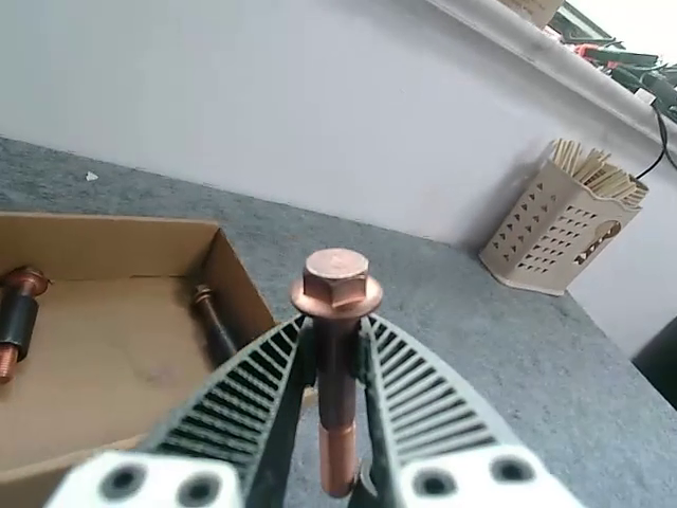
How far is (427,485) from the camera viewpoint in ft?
0.244

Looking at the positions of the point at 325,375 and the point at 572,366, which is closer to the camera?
the point at 325,375

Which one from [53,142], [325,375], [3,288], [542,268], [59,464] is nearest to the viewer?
[325,375]

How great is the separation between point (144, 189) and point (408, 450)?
1.287 ft

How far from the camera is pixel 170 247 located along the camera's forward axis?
1.064ft

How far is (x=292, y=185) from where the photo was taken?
1.641ft

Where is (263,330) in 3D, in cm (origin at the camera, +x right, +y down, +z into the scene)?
(-4.7, 4.8, 29.9)

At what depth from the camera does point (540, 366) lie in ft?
1.659

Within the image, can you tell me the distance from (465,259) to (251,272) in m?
0.339

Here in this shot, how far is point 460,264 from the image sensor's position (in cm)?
61.2

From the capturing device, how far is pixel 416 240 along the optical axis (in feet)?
1.992

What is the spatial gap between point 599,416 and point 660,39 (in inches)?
25.31

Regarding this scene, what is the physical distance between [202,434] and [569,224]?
0.569 metres

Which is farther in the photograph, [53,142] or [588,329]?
[588,329]

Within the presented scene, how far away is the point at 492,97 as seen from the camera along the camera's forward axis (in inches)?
19.80

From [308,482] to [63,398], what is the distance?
0.137 metres

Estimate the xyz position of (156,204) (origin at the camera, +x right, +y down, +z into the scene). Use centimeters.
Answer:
(-15.6, -4.2, 40.7)

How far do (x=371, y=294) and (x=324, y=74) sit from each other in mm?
365

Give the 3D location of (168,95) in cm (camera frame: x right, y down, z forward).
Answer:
(-14.3, -13.3, 40.2)

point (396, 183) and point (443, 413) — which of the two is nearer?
point (443, 413)

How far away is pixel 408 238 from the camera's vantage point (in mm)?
599

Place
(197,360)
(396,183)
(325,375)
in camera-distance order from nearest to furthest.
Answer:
(325,375), (197,360), (396,183)

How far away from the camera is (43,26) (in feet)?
1.123
